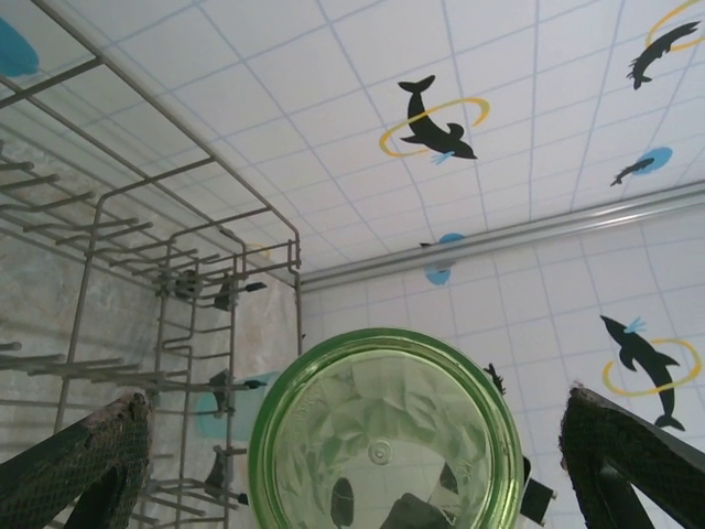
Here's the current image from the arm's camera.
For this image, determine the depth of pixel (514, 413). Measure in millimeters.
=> 706 mm
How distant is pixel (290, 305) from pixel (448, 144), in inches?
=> 16.4 in
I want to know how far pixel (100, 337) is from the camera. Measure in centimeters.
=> 40.2 cm
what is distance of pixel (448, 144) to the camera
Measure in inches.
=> 20.7 in
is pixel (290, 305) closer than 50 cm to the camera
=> No
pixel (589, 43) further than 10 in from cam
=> Yes
